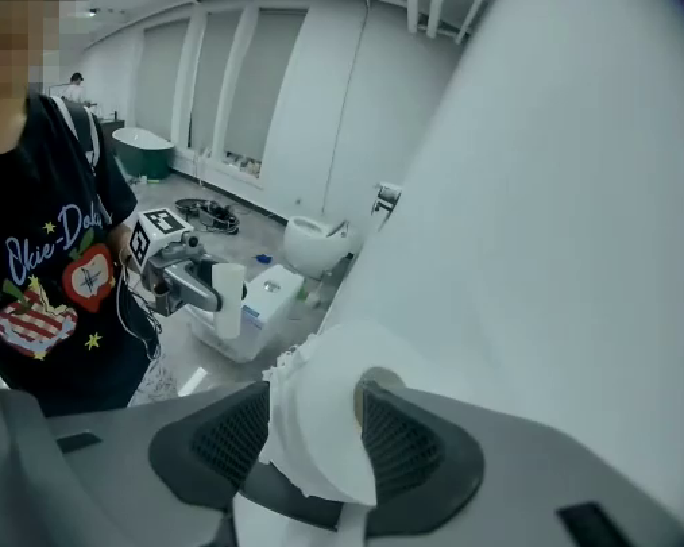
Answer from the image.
what is distance of point (x=215, y=278) to the camera
Answer in metres. Roughly is fine.
Answer: 0.2 m
Given point (x=140, y=238) and point (x=275, y=188), return the one closer to the camera.
a. point (x=275, y=188) b. point (x=140, y=238)
Answer: b. point (x=140, y=238)
What is the distance between the camera and point (x=211, y=181)?
a. 5.0 m b. 10.5 m c. 2.4 m
Answer: c. 2.4 m
What is the depth value of point (x=366, y=110)?
a. 1.7 m b. 1.1 m c. 0.6 m d. 2.8 m
Answer: a. 1.7 m
the depth at point (x=223, y=196)?
a. 2.4 m b. 1.2 m
Answer: a. 2.4 m
What's the depth to point (x=371, y=96)?
a. 1.6 m b. 4.7 m c. 1.0 m d. 2.8 m
Answer: a. 1.6 m
Tell me the distance between point (x=215, y=278) and point (x=366, y=110).
a. 1.4 m b. 2.2 m c. 3.5 m
Answer: b. 2.2 m
Between point (x=371, y=96) and point (x=223, y=196), what's the distance?
a. 1.3 m b. 2.2 m
Answer: b. 2.2 m
